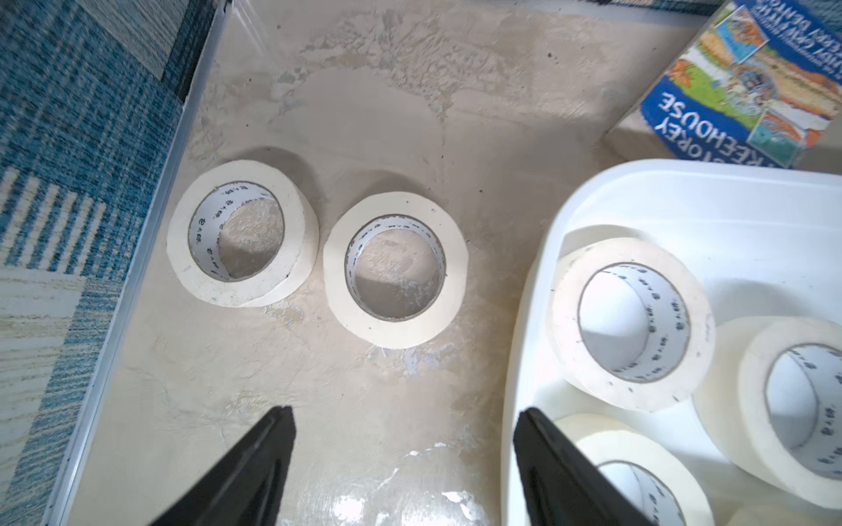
the book at (x=743, y=103) from fingertips, gripper axes (cm) = right: 28.2, up: 8.4, forward: 21.5
the art tape roll at (x=238, y=183) from fingertips, gripper axes (cm) = left: 14.7, up: 2.7, forward: 18.6
the cream masking-tape roll at (x=641, y=373) distance from fingertips (cm) = 21.1
